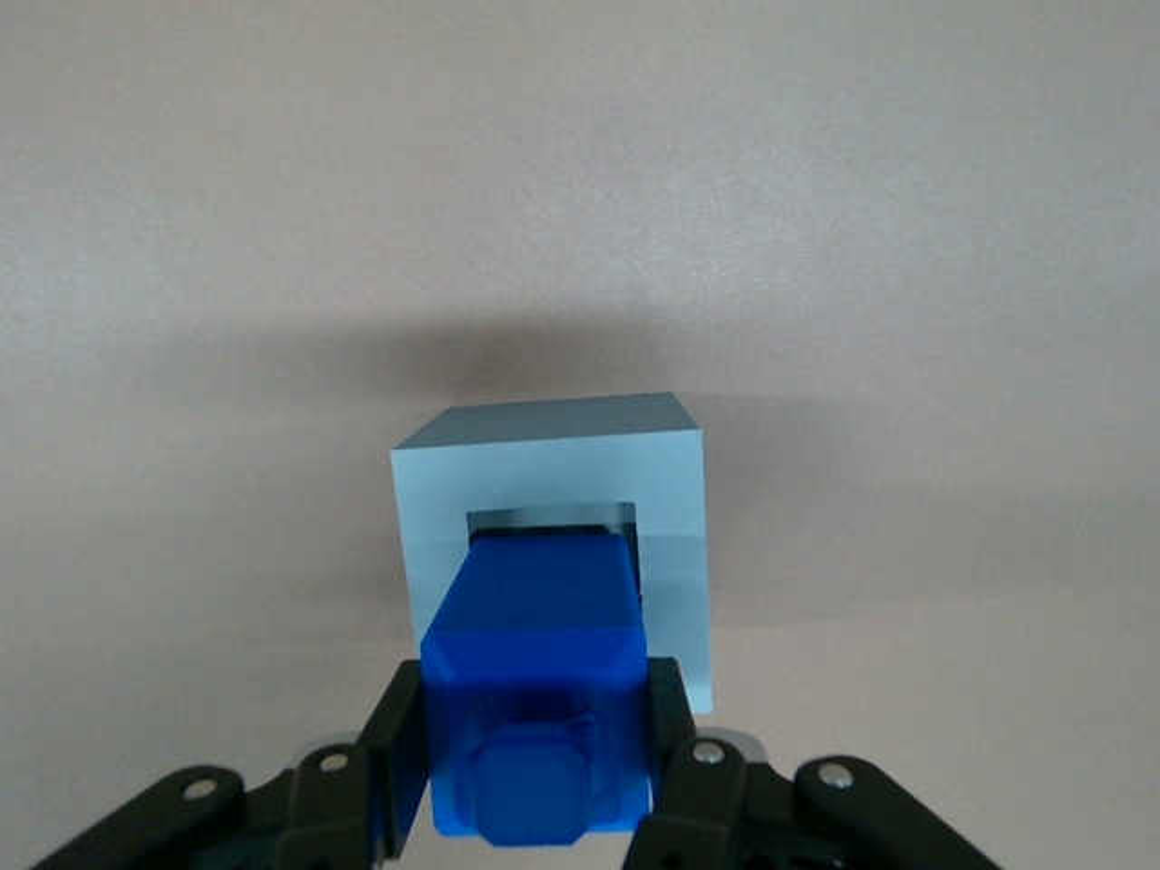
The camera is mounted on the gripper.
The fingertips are 13.2 cm off the table.
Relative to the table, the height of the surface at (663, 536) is 7.9 cm.
